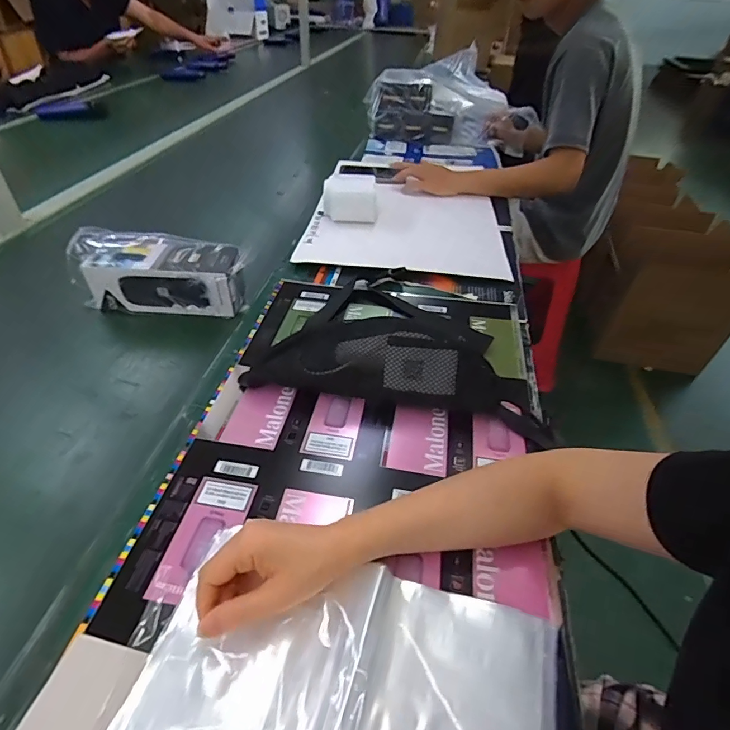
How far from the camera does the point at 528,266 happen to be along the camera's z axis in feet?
4.22

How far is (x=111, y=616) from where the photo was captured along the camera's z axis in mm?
346

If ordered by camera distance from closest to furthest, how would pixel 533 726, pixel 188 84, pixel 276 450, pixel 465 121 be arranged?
pixel 533 726
pixel 276 450
pixel 465 121
pixel 188 84

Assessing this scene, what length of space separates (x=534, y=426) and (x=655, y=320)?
150.4 centimetres

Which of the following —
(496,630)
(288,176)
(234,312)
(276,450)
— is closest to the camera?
(496,630)

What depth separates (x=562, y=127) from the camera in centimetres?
87.9

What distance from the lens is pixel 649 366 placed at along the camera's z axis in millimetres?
1768

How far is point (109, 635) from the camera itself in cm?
33.6

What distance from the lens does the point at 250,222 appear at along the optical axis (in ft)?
4.25

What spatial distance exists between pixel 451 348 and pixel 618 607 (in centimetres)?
36.9

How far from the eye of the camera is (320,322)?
0.61m

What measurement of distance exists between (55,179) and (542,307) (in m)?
1.64

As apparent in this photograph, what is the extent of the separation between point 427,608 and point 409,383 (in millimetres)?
222

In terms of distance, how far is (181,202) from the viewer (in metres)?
1.24

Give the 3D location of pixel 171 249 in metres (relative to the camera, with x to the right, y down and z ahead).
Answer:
(-0.264, -0.159, 0.609)

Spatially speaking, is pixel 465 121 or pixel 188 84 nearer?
pixel 465 121

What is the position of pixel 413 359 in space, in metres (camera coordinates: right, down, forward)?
(0.053, -0.006, 0.491)

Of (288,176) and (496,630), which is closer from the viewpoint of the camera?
(496,630)

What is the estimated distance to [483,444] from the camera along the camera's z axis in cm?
47.9

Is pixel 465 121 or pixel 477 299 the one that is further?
pixel 465 121

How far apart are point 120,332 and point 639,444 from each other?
1.89 meters

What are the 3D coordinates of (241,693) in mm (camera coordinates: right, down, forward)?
(-86, 230, 312)

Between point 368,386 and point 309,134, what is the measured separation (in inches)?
34.35
